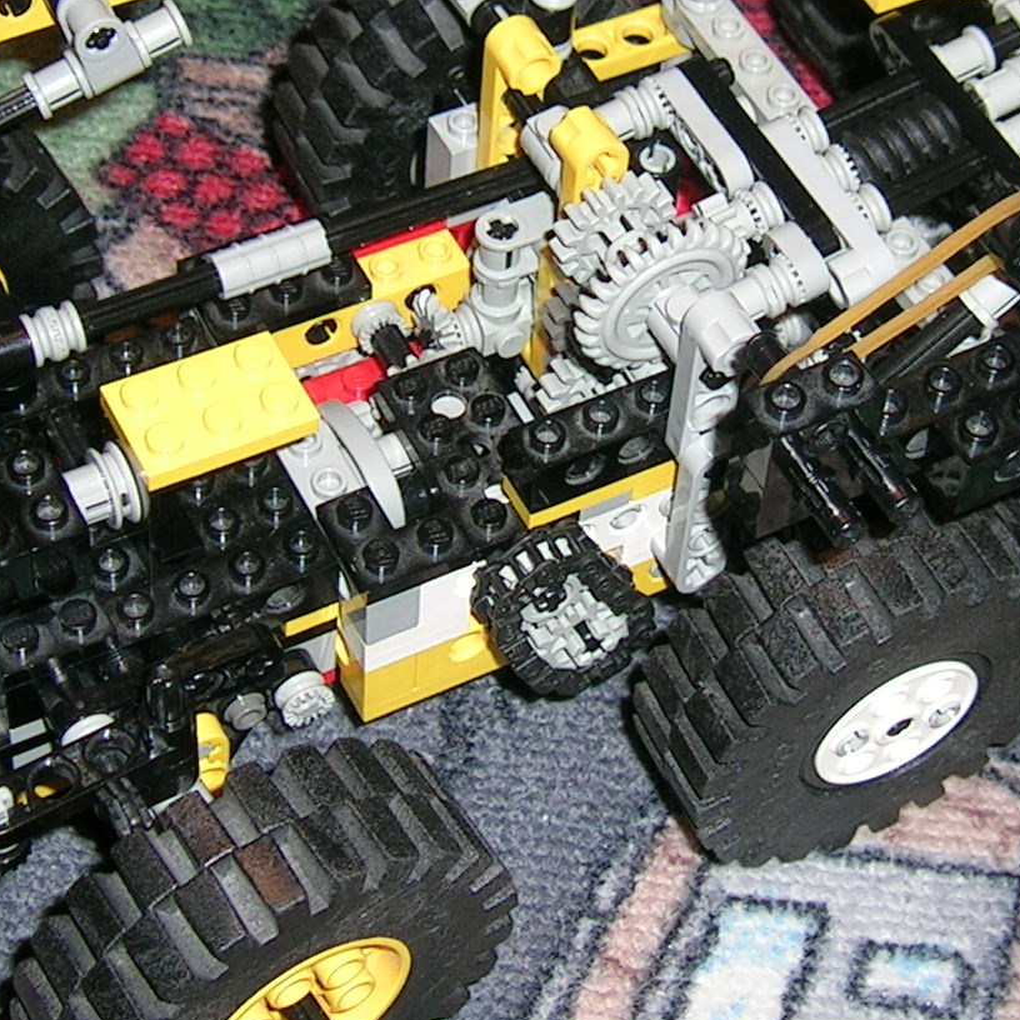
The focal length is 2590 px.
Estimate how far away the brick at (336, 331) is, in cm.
38.7
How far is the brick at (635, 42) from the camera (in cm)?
39.8
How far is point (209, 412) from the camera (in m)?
0.34
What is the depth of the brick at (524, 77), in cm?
37.7
